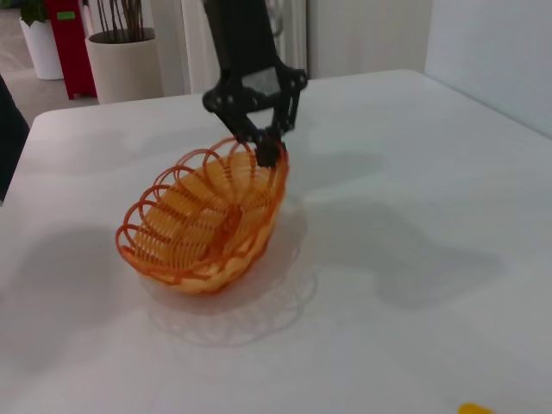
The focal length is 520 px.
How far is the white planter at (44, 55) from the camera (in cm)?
325.2
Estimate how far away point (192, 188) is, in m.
0.449
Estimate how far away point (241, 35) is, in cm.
38.7
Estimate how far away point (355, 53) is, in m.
1.255
